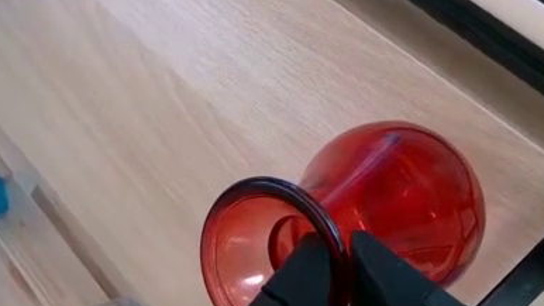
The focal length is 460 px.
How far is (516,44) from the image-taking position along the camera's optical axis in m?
0.289

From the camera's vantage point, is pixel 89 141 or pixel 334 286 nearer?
pixel 334 286

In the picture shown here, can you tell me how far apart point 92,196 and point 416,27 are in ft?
0.822

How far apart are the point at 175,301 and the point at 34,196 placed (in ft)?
1.206

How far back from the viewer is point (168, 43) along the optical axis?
0.840 feet

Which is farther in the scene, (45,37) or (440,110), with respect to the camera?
(45,37)

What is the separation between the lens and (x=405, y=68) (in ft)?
0.636

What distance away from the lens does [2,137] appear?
573mm

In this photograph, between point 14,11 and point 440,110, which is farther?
point 14,11

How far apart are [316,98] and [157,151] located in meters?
0.100

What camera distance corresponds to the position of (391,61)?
0.646 feet

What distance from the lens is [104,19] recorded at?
0.279 meters

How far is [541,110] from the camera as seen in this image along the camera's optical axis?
29.3 cm

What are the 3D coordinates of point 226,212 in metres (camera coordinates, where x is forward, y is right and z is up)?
(0.118, -0.012, -0.015)

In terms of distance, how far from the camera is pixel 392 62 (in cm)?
19.7

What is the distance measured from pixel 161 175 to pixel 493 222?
0.564 feet

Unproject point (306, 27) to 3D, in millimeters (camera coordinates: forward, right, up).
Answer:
(216, 17, 58)

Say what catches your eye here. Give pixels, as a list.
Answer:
- red vase [384,207]
